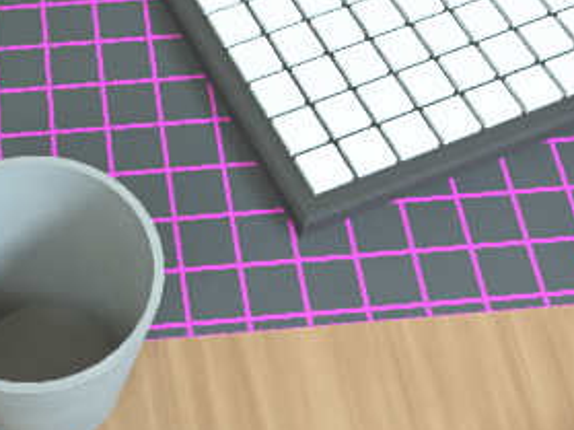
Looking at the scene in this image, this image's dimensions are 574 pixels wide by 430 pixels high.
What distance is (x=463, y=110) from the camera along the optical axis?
19.25 inches

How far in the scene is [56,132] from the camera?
48.0 centimetres

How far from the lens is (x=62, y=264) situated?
1.372 feet

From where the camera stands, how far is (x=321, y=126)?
48.1 centimetres

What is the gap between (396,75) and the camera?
0.497m

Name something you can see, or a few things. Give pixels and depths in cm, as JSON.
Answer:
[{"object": "cup", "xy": [33, 293], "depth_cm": 43.1}]
